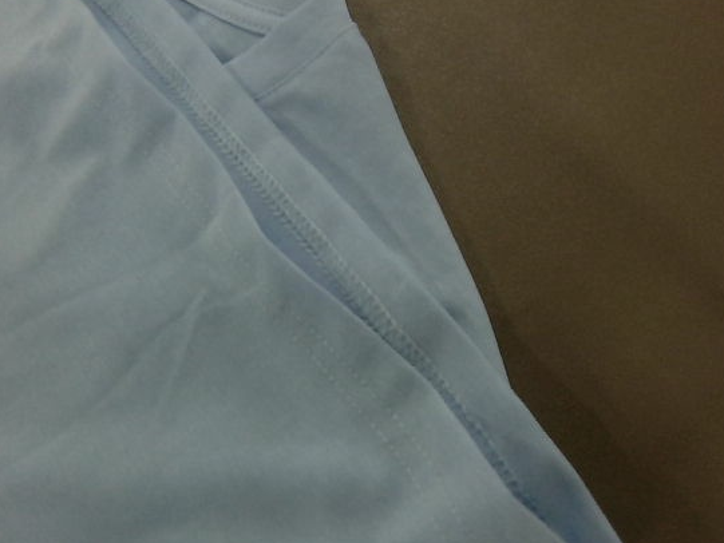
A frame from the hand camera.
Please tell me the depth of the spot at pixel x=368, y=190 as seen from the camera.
approximately 0.192 metres
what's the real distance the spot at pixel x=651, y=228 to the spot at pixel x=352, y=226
approximately 0.083 metres
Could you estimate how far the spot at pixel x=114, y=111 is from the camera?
approximately 0.214 metres
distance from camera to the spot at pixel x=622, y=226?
approximately 0.174 metres
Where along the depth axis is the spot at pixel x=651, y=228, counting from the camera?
approximately 0.173 metres
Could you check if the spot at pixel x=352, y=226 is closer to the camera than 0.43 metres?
yes
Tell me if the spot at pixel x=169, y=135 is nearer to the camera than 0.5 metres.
yes
